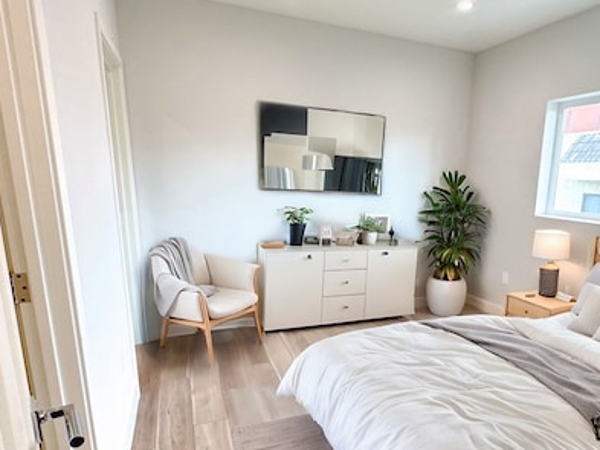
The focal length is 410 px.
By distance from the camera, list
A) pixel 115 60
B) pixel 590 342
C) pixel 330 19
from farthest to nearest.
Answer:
pixel 330 19 → pixel 115 60 → pixel 590 342

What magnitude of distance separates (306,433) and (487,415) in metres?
1.14

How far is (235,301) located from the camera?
3209mm

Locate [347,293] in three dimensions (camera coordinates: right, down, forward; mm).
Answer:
(469, 651, 3743)

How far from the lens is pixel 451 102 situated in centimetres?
425

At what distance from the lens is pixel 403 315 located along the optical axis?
3981 millimetres

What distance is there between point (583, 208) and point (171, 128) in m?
3.47

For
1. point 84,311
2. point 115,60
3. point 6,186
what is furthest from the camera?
point 115,60

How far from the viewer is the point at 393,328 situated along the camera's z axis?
2.25 m

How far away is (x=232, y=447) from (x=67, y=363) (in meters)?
1.04

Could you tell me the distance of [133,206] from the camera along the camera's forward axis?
11.2 ft

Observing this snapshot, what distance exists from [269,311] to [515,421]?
97.7 inches

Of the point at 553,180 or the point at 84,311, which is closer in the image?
the point at 84,311

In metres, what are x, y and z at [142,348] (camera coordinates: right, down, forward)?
(-1.20, 1.00, 3.40)

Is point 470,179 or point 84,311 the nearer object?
point 84,311

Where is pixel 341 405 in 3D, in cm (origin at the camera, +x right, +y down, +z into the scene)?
(19, 78, 169)

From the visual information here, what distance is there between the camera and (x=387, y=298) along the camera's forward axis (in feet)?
12.6

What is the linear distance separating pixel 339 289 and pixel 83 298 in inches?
95.2

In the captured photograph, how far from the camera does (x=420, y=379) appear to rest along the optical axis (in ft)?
5.45

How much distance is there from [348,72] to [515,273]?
8.15 feet

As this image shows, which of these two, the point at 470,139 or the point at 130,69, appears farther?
the point at 470,139

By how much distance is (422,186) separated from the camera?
4.28 meters

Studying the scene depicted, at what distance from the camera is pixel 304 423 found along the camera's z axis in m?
2.27
